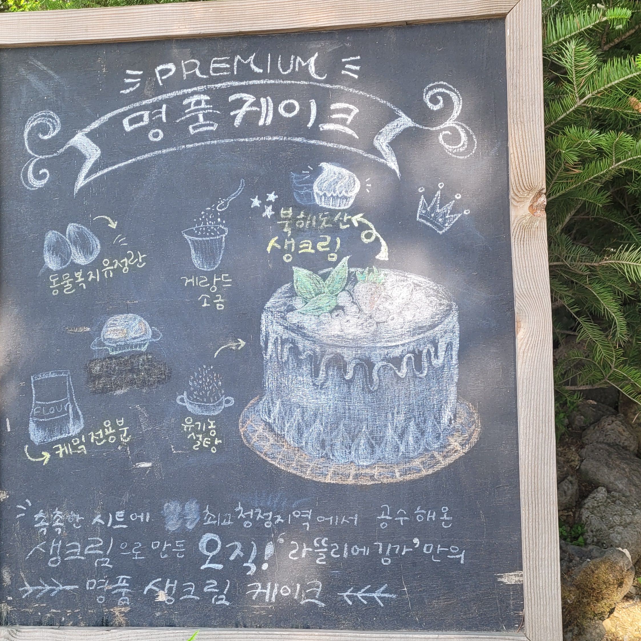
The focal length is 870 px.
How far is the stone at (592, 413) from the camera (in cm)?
288.5
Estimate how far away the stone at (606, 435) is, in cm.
277.3
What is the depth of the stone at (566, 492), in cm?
246.5
